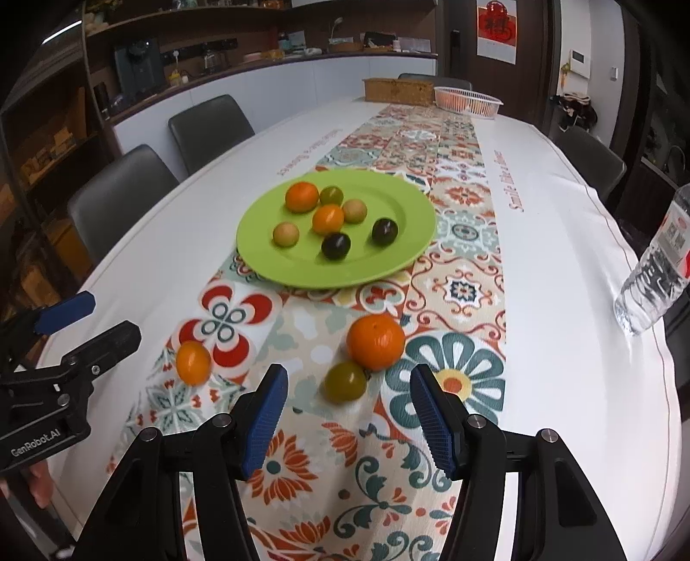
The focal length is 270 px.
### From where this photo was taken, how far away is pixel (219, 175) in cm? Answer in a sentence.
The depth is 44.7 cm.

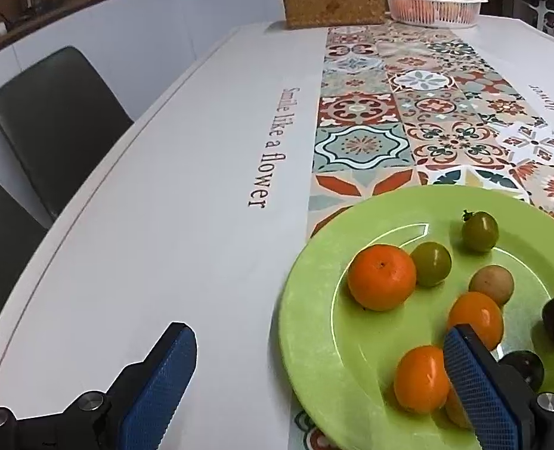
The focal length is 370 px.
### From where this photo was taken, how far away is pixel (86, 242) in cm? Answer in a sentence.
The depth is 33.9 cm.

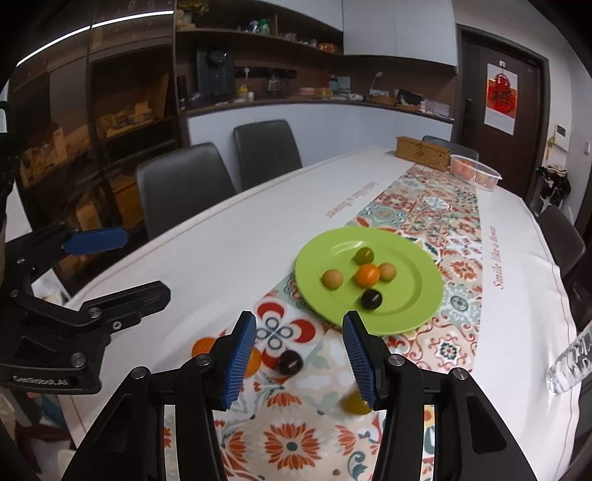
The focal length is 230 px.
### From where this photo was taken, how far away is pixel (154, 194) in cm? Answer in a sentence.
The depth is 69.9 cm.

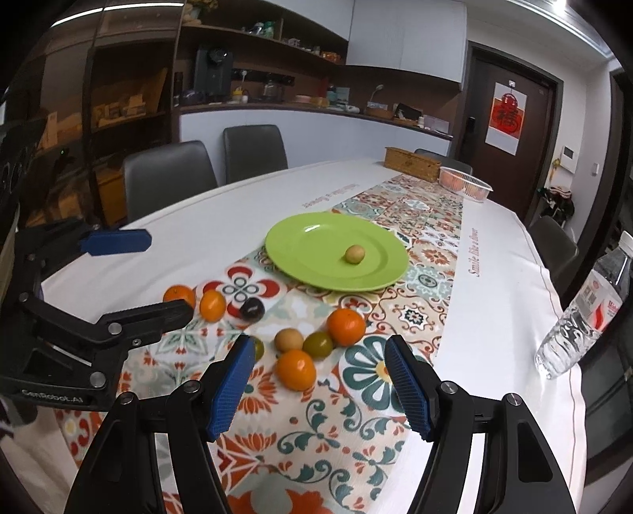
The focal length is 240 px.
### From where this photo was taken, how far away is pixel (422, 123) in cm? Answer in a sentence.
The depth is 171.0 cm.

